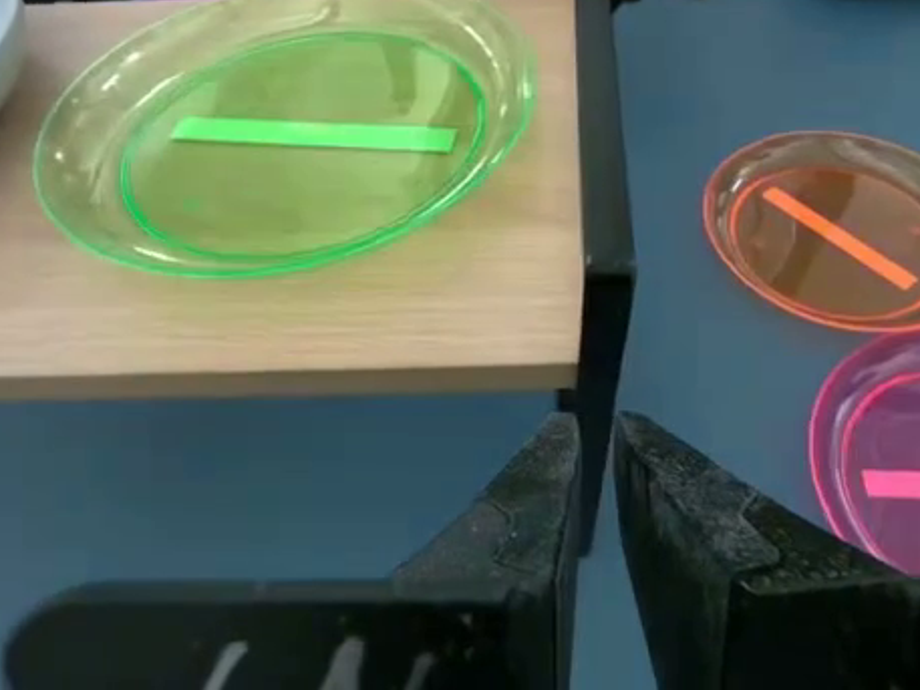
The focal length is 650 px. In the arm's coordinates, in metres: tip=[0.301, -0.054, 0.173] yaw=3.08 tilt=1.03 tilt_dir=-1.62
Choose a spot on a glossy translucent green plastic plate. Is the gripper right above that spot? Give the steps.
Glossy translucent green plastic plate: pixel (276, 147)
Where the gripper would land: (581, 677)
Offset right in the picture ≈ -0.097 m
Offset up in the picture ≈ 0.125 m
Picture right, in the arm's axes = (cos(yaw), sin(yaw)) = (cos(3.08), sin(3.08)) = (-0.998, 0.062)
Picture up, in the arm's axes = (-sin(yaw), cos(yaw)) = (-0.062, -0.998)
Move = offset right · picture right + offset up · picture up = -0.097 · (-0.998, 0.062) + 0.125 · (-0.062, -0.998) = (0.089, -0.131) m
Goal = tip + move = (0.301, -0.054) + (0.089, -0.131) = (0.390, -0.185) m
Distance to move = √(0.089² + (-0.131)²) = 0.158 m
Lined up (within 0.02 m)? 0.158 ≥ 0.02, so no
